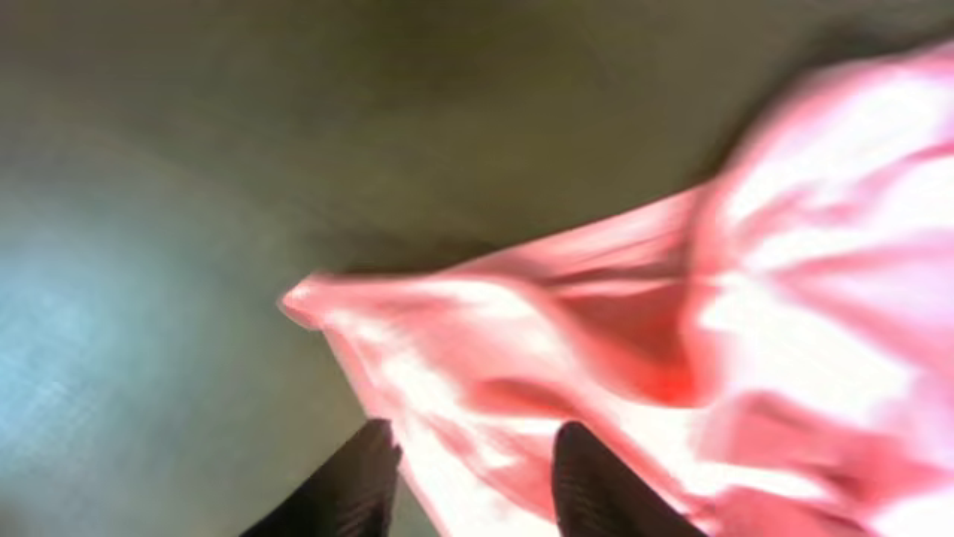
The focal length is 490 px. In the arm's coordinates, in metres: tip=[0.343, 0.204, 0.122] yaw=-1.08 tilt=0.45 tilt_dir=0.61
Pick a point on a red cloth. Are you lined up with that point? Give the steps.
Red cloth: pixel (723, 325)
Where the gripper would land: (490, 348)
Error right in the picture ~ 0.104 m
Error up in the picture ~ 0.012 m
Picture right, in the arm's axes = (cos(yaw), sin(yaw)) = (cos(-1.08), sin(-1.08)) = (0.471, -0.882)
Picture up, in the arm's axes = (-sin(yaw), cos(yaw)) = (0.882, 0.471)
Move = error right * picture right + error up * picture up = 0.104 * (0.471, -0.882) + 0.012 * (0.882, 0.471) = (0.060, -0.086) m
New position = tip + move = (0.343, 0.204) + (0.060, -0.086) = (0.403, 0.118) m
Length of the move = sqrt(0.060**2 + (-0.086)**2) = 0.105 m
Lined up (within 0.02 m)? 0.105 >= 0.02, so no
